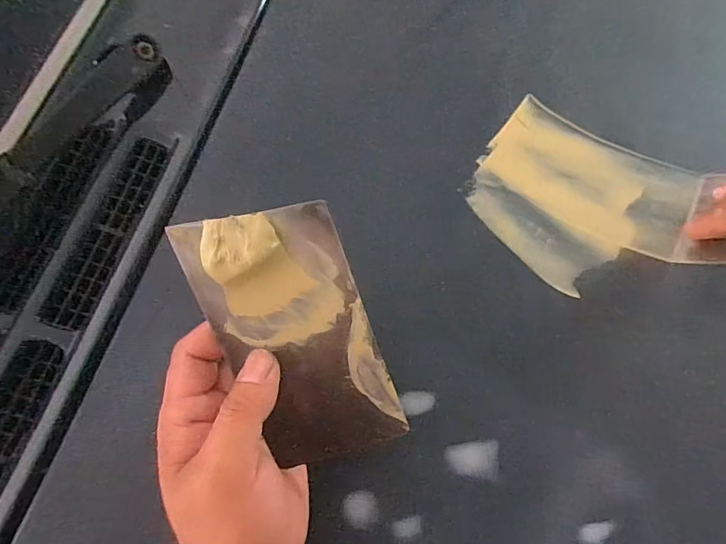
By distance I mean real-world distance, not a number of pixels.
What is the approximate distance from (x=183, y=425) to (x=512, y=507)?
18.5 centimetres

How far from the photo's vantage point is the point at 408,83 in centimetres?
36.2

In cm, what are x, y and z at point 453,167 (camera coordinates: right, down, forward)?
(6.4, -7.4, 33.5)

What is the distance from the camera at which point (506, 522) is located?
26.5 centimetres

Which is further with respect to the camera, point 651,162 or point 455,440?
point 651,162

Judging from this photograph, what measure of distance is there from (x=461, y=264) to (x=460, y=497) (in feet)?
0.463

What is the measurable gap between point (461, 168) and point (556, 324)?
0.125 meters

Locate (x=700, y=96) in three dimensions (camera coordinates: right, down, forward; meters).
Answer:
(0.252, -0.131, 0.351)

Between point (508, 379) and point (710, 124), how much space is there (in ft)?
0.800

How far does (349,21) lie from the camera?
0.387m

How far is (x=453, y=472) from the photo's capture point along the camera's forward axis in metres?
0.273

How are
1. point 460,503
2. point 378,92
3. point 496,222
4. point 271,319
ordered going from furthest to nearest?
point 378,92 → point 496,222 → point 460,503 → point 271,319

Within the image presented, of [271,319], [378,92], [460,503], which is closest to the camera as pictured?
[271,319]

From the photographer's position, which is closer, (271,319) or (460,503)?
(271,319)

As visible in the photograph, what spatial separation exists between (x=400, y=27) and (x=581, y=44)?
0.144 meters

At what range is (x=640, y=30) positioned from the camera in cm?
37.8

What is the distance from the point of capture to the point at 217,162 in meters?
0.352

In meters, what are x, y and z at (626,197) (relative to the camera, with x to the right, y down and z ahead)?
(0.181, -0.051, 0.324)

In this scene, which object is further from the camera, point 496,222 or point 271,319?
point 496,222

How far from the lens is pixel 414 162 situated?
334 mm

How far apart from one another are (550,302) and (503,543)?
5.66 inches

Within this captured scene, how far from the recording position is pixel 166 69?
0.375 metres

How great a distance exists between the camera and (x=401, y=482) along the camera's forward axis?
0.270 meters
